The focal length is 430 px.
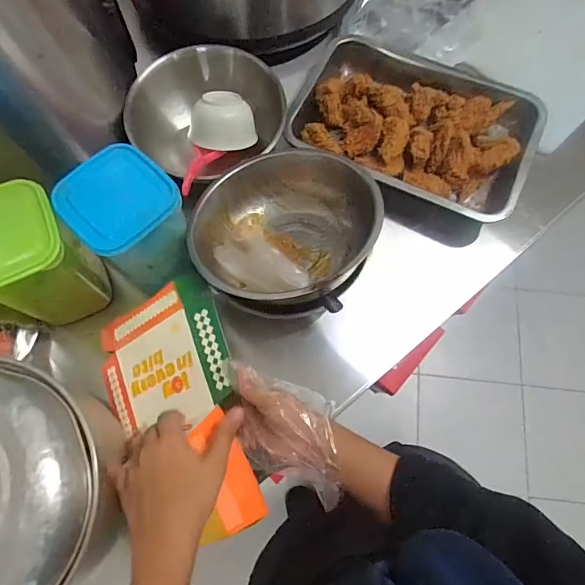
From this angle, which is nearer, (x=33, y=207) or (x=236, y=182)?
(x=33, y=207)

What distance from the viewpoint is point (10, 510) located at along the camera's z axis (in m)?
0.31

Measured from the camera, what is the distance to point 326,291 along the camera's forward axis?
0.46 metres

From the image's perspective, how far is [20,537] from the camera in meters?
0.31

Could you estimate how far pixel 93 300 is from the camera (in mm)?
511

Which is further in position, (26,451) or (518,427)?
(518,427)

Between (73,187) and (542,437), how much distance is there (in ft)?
3.98

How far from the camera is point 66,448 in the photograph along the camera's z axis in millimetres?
342

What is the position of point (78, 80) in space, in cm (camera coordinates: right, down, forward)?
(-24.1, -23.9, 48.8)

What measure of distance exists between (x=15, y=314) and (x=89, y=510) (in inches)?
9.55

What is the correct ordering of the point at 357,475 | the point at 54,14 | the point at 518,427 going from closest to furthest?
the point at 357,475 → the point at 54,14 → the point at 518,427

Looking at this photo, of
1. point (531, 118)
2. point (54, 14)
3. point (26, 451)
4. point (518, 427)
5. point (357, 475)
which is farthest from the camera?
point (518, 427)

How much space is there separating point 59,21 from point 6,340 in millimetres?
336

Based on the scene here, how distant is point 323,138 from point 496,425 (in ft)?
3.31

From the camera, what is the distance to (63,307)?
0.50 m

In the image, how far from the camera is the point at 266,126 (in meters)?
0.56

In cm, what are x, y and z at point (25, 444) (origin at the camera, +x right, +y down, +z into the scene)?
(-20.2, 11.5, 32.9)

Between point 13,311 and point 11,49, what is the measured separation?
264mm

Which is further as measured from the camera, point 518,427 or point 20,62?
point 518,427

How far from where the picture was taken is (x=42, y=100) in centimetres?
47.6

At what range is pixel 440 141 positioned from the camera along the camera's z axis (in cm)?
55.6

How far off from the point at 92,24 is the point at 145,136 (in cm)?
12.8

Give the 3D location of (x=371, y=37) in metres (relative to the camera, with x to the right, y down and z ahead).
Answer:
(0.118, -0.381, 0.650)
